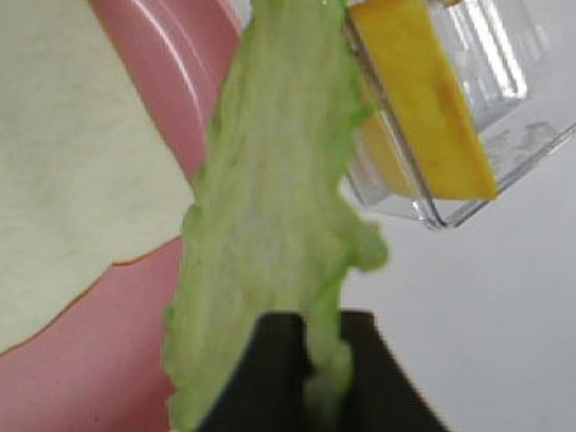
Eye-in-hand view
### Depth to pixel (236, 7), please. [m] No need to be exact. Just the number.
0.34

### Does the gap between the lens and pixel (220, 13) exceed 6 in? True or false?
true

